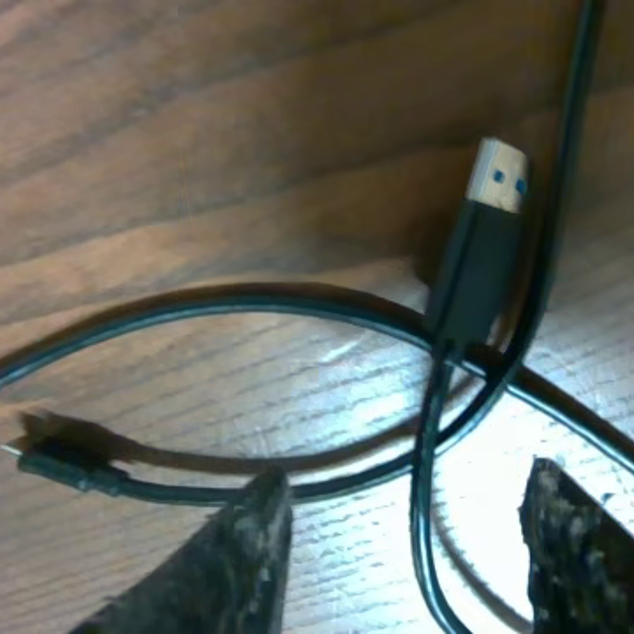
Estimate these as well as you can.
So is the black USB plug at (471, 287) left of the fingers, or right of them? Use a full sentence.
For alignment with the black USB plug at (471, 287), the direction of travel is right.

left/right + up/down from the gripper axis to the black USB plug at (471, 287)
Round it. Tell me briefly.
Shift 1 centimetre right and 3 centimetres up.

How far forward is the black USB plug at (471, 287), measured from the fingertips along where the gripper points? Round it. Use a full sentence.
In the gripper's forward direction, the gap from the tips to the black USB plug at (471, 287) measures 4 centimetres.

